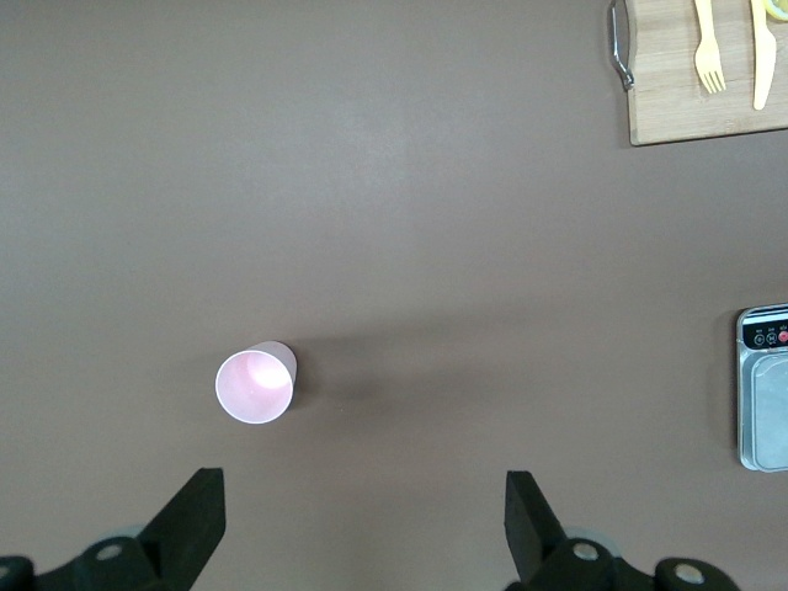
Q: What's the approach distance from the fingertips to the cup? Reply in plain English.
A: Roughly 37.5 cm ahead of the tips.
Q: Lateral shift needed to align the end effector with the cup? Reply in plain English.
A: That's 15.3 cm to the left.
